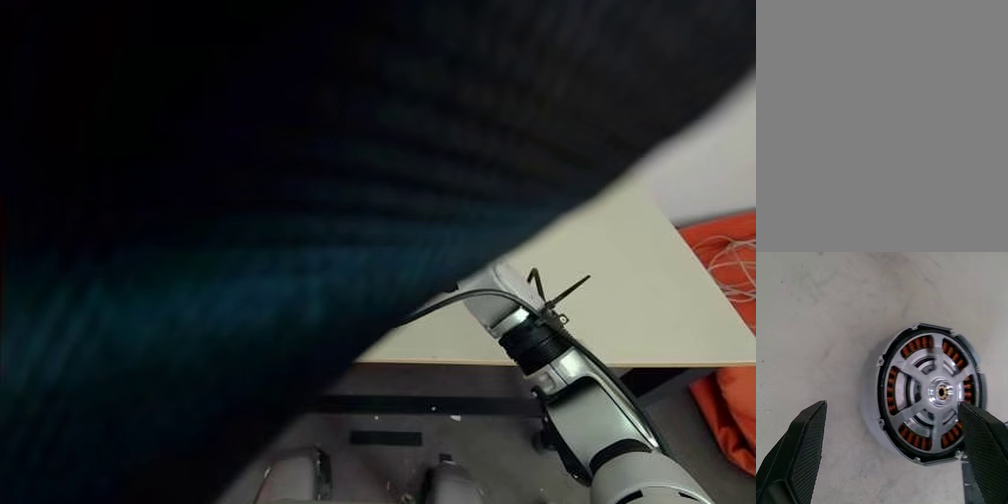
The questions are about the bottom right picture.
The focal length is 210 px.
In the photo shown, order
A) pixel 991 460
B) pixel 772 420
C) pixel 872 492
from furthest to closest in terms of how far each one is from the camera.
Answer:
pixel 872 492 → pixel 772 420 → pixel 991 460

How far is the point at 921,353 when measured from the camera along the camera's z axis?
0.452 feet

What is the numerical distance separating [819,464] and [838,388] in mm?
56

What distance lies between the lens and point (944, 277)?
18.3cm

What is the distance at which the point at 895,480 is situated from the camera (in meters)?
0.147

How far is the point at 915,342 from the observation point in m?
0.138

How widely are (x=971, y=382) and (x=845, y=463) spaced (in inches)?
3.99

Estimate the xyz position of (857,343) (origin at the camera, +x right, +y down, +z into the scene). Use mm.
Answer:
(-17, -24, 141)

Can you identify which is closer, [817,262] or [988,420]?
[988,420]

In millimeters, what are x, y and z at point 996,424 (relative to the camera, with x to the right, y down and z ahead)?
(43, 18, 81)

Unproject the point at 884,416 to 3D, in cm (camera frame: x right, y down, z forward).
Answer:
(0.2, 2.3, 12.6)

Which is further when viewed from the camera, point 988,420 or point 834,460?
point 834,460

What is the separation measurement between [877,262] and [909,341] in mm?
69

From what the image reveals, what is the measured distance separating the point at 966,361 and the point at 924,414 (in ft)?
0.161

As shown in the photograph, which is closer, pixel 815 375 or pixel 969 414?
pixel 969 414

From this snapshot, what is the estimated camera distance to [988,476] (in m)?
0.077

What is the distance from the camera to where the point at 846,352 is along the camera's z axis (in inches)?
5.39

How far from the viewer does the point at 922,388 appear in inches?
5.26

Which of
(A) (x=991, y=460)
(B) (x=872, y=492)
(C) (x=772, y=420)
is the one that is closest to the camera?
(A) (x=991, y=460)

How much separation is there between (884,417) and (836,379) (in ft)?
0.127

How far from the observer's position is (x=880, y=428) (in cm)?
12.3

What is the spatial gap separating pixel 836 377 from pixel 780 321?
0.048 meters

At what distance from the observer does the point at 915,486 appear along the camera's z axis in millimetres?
154
